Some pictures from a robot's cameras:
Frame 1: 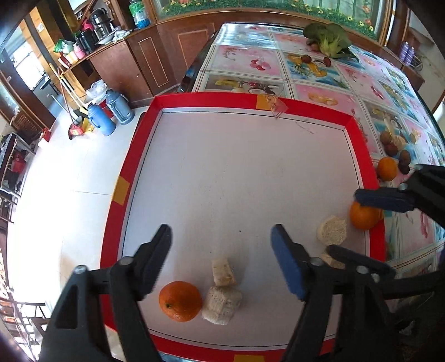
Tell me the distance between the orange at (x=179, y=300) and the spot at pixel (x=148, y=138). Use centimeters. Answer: 16.7 cm.
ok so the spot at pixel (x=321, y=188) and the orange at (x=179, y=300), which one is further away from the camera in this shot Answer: The spot at pixel (x=321, y=188).
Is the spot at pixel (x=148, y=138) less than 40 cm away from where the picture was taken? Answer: Yes.
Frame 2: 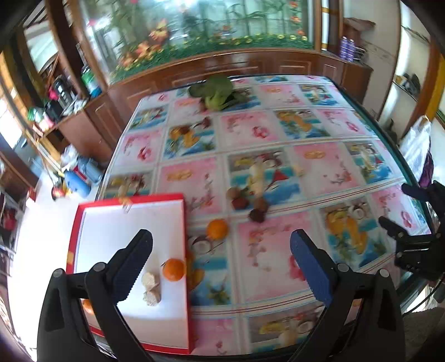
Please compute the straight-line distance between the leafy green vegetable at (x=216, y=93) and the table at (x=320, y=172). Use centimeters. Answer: 32.1 cm.
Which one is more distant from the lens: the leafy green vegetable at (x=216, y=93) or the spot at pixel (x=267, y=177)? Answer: The leafy green vegetable at (x=216, y=93).
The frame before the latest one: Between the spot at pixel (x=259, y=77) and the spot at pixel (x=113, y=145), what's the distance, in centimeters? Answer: 139.2 cm.
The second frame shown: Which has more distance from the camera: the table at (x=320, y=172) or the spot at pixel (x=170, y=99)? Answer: The spot at pixel (x=170, y=99).
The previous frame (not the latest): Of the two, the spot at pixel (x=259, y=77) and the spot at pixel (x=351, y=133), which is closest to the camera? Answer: The spot at pixel (x=351, y=133).
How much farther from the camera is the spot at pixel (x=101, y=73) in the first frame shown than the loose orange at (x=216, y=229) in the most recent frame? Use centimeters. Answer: 71.0 cm.
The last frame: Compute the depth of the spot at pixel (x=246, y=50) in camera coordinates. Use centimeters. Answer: 95.4 cm.
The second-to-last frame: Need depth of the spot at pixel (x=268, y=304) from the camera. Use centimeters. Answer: 11.4 cm.
